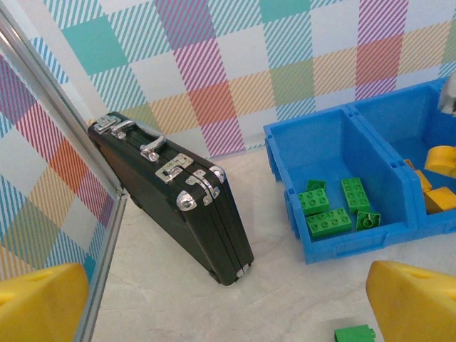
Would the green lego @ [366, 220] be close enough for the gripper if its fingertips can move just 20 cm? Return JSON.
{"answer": false}

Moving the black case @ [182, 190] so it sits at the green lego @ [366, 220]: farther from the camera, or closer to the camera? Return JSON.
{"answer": "farther"}

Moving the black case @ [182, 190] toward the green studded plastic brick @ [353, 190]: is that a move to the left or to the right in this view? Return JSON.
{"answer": "right"}

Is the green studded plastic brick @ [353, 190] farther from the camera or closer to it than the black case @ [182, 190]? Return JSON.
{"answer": "farther"}

